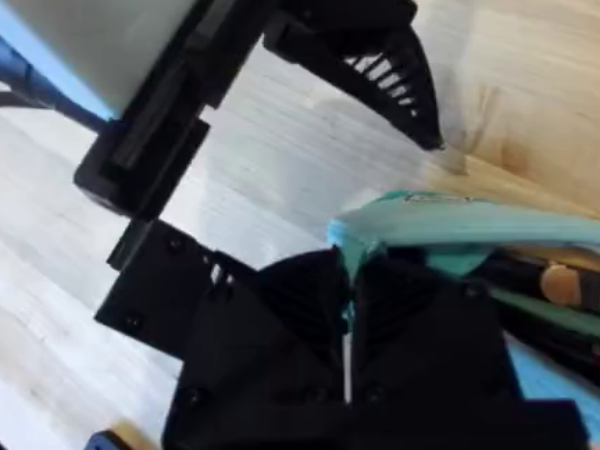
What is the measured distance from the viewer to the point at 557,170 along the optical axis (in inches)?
11.33

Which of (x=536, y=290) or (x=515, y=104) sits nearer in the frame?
(x=536, y=290)

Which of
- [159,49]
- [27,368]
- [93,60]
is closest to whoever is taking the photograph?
[93,60]

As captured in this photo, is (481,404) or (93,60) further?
(93,60)

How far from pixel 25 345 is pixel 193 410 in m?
0.383

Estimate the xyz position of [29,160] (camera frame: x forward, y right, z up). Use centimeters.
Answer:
(46.6, -23.6, 5.7)

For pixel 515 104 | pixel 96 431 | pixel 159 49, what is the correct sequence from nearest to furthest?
pixel 159 49 → pixel 515 104 → pixel 96 431

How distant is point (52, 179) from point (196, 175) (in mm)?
145

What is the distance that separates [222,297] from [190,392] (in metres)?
0.034

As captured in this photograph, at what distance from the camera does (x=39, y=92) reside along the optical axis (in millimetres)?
185

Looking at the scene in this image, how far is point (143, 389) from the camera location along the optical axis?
0.382 metres

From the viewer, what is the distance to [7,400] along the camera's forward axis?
0.436 m

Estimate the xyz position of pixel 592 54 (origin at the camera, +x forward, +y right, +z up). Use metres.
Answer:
(0.290, 0.175, 0.102)

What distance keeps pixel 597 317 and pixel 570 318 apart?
0.014 m

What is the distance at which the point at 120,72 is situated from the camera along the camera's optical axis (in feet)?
0.536

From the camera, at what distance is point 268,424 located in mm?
106

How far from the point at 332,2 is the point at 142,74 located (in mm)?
88

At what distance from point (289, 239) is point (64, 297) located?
0.202 meters

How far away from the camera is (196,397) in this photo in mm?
118

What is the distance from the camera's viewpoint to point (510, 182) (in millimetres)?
297

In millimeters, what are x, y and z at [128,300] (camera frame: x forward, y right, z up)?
(179, -58, -26)

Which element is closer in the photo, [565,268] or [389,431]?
[389,431]

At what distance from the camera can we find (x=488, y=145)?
307mm
